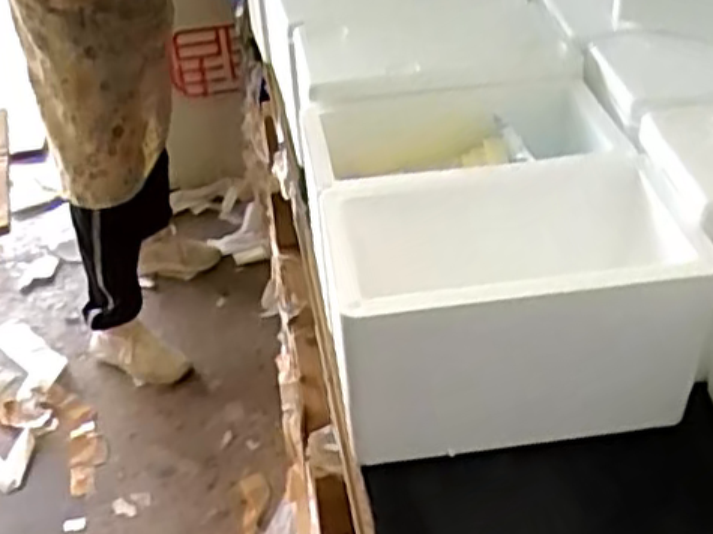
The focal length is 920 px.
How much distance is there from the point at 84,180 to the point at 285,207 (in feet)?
2.686

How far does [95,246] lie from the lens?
1.880 meters

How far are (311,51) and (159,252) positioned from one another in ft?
4.438

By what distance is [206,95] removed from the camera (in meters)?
2.399

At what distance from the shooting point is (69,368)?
6.430ft

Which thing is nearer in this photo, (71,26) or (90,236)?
(71,26)

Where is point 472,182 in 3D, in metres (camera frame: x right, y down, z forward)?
(0.088, -0.065, 0.702)

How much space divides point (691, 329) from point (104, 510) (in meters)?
1.289

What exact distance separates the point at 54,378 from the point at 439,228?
1.439 meters

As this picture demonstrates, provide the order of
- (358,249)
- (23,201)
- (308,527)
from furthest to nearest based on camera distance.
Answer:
(23,201), (308,527), (358,249)

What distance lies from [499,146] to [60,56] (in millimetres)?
1202

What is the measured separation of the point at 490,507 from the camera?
25.43 inches

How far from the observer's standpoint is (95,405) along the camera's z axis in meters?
1.846

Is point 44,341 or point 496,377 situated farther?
point 44,341

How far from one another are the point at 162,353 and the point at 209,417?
16.4 cm

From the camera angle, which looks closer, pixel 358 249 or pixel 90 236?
pixel 358 249

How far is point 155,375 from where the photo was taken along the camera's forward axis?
1.872 metres

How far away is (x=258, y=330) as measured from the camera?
2010 mm

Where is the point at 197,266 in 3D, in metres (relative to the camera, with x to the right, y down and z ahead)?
(-0.384, -0.002, 2.218)

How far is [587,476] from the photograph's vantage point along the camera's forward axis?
2.160 feet

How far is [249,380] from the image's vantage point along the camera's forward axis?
6.188 feet

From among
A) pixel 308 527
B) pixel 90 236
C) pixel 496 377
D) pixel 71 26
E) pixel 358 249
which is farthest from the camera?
pixel 90 236

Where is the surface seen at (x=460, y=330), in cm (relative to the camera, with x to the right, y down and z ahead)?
(6.8, 4.2, 60.4)
